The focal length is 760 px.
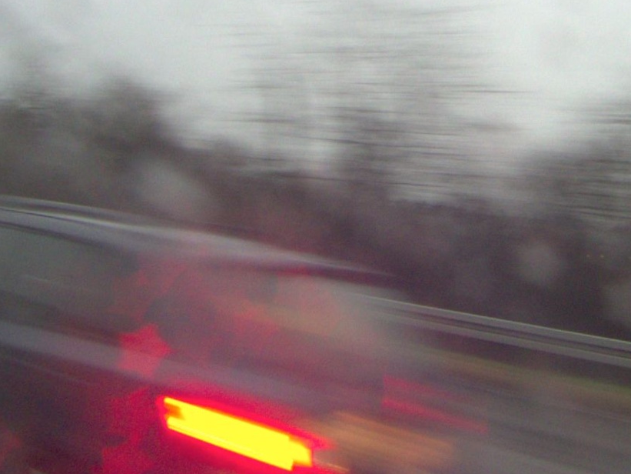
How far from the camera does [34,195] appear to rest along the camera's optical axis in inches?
1298

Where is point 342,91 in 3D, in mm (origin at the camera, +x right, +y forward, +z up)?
(656, 17756, 3245)

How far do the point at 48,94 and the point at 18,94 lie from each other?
1051 mm

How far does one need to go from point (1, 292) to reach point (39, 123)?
91.8 feet

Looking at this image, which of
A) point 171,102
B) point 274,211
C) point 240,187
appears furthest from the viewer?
point 171,102

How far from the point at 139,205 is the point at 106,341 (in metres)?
22.4

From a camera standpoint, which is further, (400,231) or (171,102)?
(171,102)

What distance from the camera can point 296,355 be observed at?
2.43m

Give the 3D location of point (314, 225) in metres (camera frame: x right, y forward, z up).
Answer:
(0.01, 23.37, 0.34)

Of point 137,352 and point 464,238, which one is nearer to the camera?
point 137,352

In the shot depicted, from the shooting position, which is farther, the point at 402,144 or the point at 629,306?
the point at 402,144

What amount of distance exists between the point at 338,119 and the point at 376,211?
3680 millimetres

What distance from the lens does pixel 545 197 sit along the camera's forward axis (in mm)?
19010

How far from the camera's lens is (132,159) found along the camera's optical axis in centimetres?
2750

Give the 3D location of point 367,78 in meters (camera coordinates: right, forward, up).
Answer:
(1.53, 21.85, 4.37)

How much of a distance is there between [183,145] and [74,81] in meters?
6.10

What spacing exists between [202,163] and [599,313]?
12769mm

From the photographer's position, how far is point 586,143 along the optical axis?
1839cm

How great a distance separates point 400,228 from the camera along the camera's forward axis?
71.1 ft

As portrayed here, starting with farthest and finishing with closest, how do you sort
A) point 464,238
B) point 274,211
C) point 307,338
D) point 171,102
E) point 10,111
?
point 10,111, point 171,102, point 274,211, point 464,238, point 307,338

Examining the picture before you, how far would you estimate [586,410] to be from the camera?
848cm

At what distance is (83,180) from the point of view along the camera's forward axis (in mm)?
30496

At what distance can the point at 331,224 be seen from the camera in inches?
816
